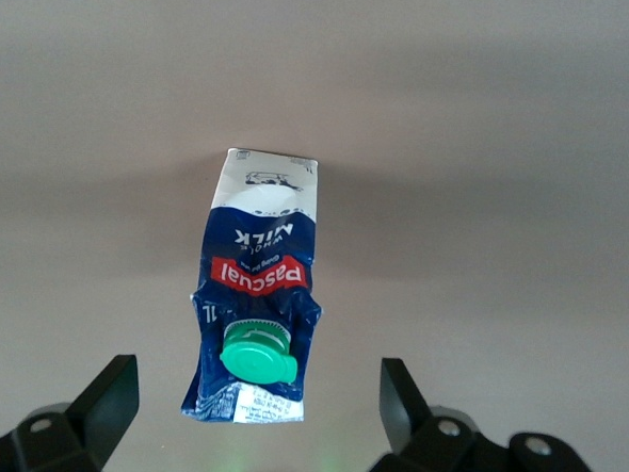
- Determine how far the end effector tips are from the green cap @ (256,352). [m]
- roughly 0.016 metres
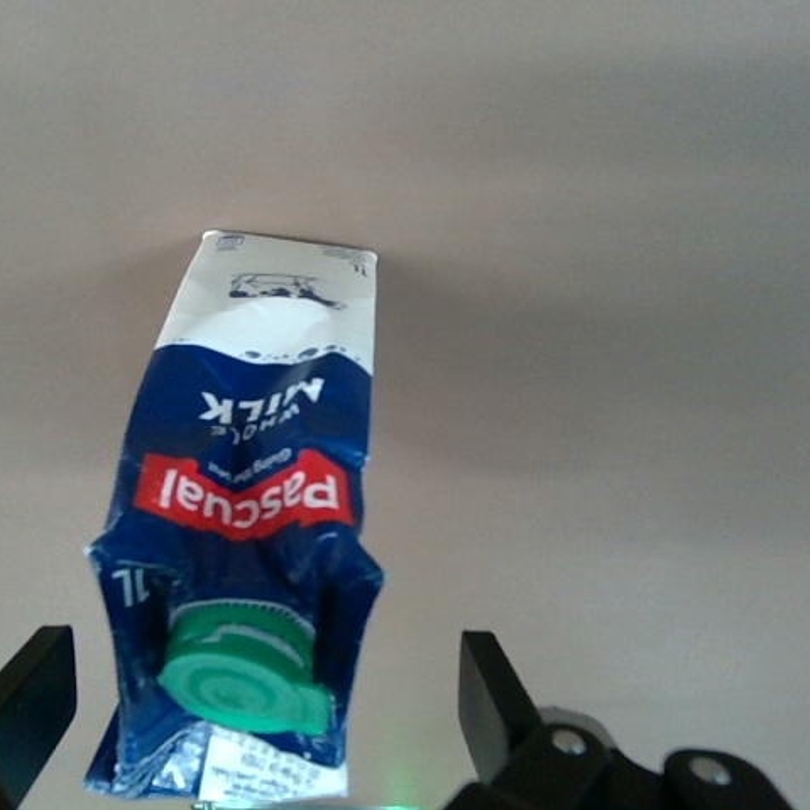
- Determine how far the end effector tips are from the green cap @ (239,658). [m]
- roughly 0.044 metres
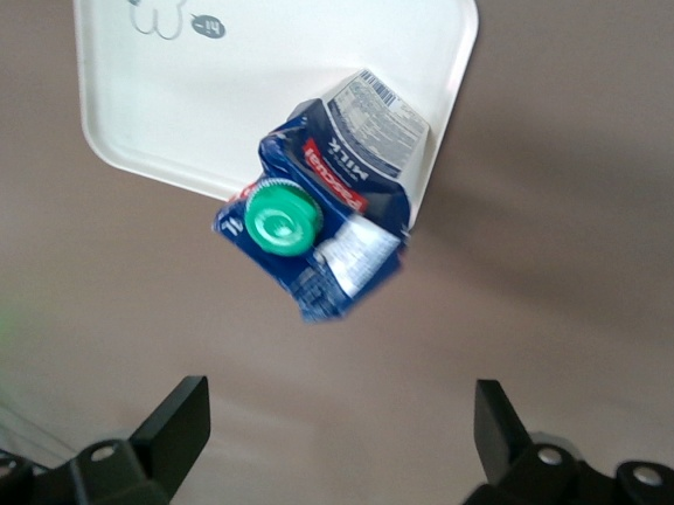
- Determine how far the end effector tips are from the green cap @ (282,215). [m]
- roughly 0.075 metres
